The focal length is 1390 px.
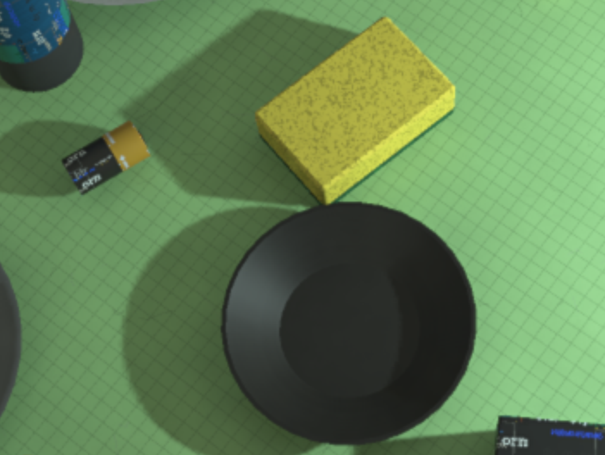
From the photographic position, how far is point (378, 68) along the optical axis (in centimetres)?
85.7

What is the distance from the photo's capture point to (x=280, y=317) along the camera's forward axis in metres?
0.83

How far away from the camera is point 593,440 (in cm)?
75.9

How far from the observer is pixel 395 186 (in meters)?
0.86

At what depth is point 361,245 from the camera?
840 mm

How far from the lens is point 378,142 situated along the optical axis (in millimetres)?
839

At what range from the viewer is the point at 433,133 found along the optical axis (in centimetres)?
87.4

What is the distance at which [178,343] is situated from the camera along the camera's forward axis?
32.88 inches

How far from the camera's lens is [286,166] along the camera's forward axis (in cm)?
86.9
